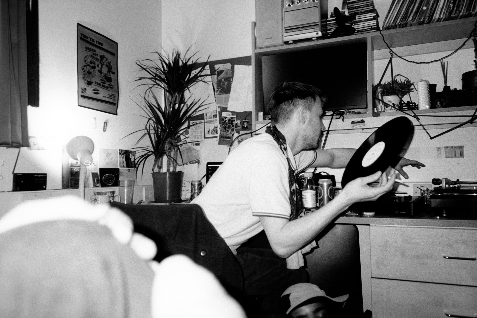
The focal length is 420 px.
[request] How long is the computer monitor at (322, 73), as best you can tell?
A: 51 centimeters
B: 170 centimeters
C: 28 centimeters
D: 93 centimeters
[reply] A
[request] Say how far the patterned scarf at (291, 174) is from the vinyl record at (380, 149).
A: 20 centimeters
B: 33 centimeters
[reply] B
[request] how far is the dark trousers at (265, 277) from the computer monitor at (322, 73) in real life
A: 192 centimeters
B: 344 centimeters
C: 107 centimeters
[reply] C
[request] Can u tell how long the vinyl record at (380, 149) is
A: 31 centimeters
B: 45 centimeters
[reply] A
